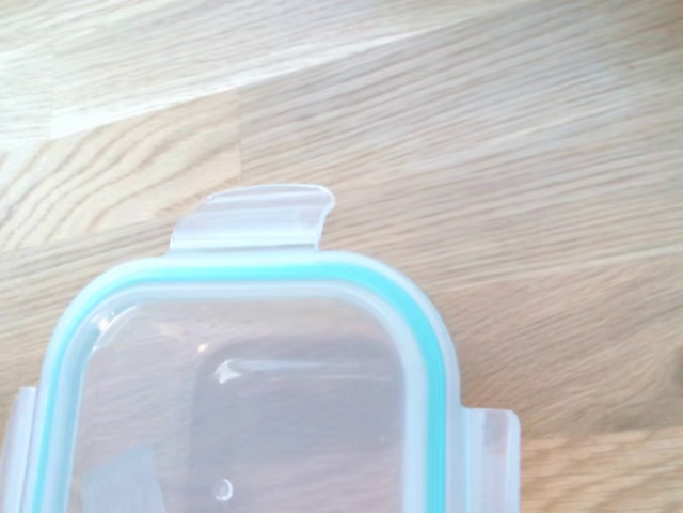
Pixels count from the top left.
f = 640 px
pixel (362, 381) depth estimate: 8.8 inches
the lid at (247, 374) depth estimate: 9.3 inches
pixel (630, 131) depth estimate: 8.4 inches
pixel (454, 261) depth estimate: 8.8 inches
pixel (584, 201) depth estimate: 8.4 inches
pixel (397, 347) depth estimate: 8.7 inches
